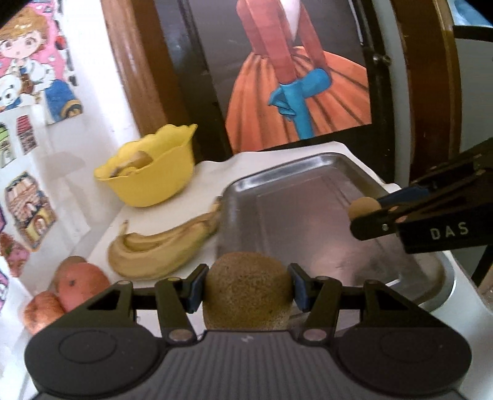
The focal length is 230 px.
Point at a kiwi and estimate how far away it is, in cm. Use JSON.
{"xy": [249, 288], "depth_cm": 11.2}
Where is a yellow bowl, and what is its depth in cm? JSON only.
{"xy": [153, 184], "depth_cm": 36.2}
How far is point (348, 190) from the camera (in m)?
0.285
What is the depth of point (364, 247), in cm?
20.2
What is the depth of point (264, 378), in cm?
4.3
